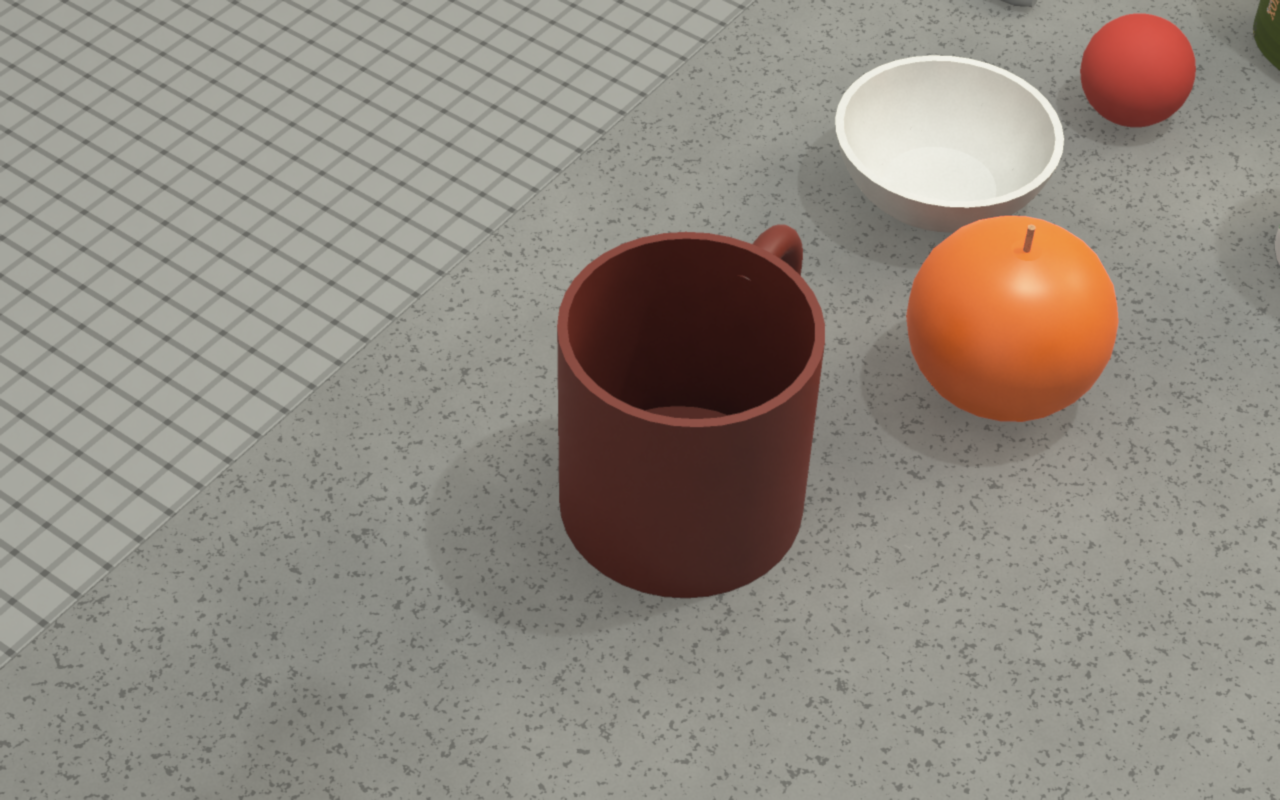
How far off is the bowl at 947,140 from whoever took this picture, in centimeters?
80.1 cm
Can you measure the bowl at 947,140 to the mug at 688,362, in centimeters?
16.9 cm
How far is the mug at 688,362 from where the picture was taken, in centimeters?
69.6 cm
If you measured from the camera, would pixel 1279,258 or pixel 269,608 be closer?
Pixel 269,608
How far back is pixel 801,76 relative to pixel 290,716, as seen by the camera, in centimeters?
20.0 cm
